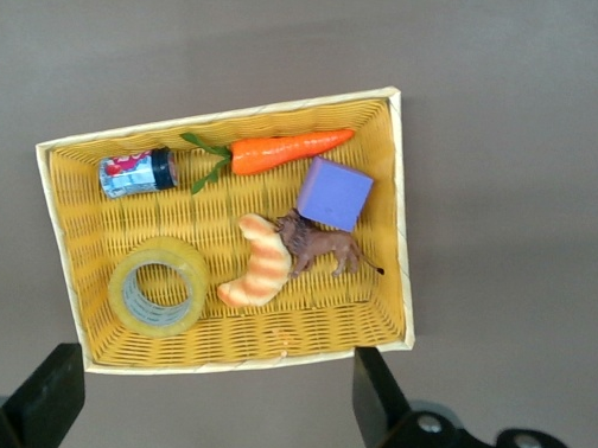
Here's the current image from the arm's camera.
Suppose a life-size photo of the tape seen at 153,319 is scaled to the real-world size of the yellow basket seen at 323,315. Does it get reduced? -> no
If a camera's view just spans the tape seen at 153,319, would the yellow basket seen at 323,315 at that same distance fit inside it too? -> no
Suppose the tape seen at 153,319 moved straight down the image without any sideways drift. Would it end up in the right half of the frame? -> no
